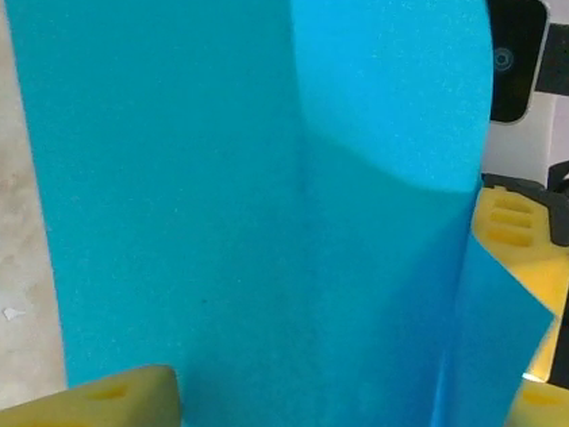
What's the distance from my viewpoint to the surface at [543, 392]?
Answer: 7.8cm
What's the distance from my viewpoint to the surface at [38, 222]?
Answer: 31.7cm
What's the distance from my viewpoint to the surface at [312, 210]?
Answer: 7.7cm
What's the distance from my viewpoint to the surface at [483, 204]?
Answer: 14.6cm
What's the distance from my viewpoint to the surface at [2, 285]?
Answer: 28.9cm
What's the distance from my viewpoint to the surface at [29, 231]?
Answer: 30.9cm
